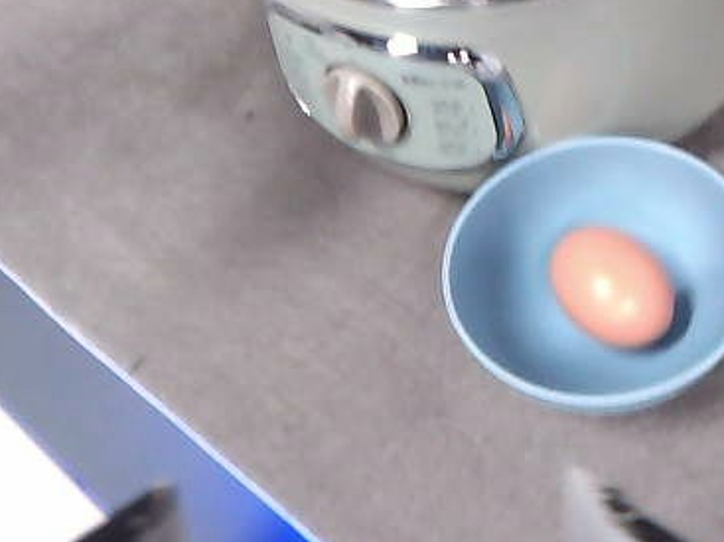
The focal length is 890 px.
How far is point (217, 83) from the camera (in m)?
0.514
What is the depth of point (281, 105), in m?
0.495
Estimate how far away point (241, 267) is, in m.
0.451
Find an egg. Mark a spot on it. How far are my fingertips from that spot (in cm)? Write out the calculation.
Where the fingertips would meet: pixel (382, 505), depth ≈ 13.4 cm
Egg: pixel (614, 288), depth ≈ 35.5 cm
Ahead = object depth - fingertip depth = 35.5 - 13.4 = 22.1 cm
Right of the fingertips ≈ 9.2 cm
Down from the fingertips ≈ -4.4 cm
Straight-line distance = sqrt(ahead^2 + right^2 + down^2) = sqrt(22.1^2 + 9.2^2 + (-4.4)^2) = 24.3 cm
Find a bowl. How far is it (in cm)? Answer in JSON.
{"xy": [650, 190], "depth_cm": 37.3}
